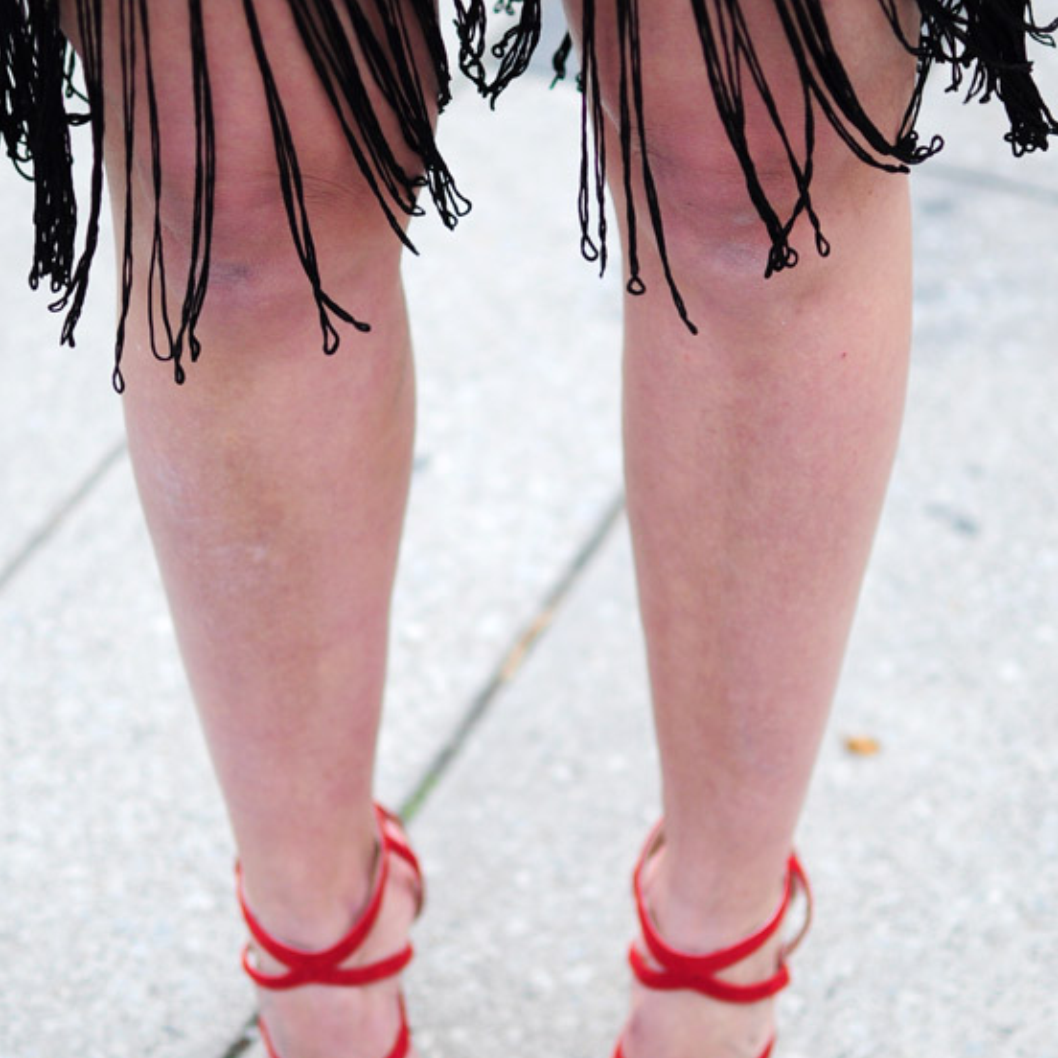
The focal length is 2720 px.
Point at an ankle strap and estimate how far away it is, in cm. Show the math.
Pixel: (347, 942)
Opposite edges: (263, 989), (416, 859)
Apparent size = √((416 - 263)² + (989 - 859)²) = 201 px
Physical size ≈ 8.0 cm
Depth = focal length · physical size / apparent size = 2720 · 8.0 / 201 = 108.3 cm
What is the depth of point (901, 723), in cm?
131.6
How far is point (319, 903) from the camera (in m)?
1.076
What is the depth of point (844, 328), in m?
0.956
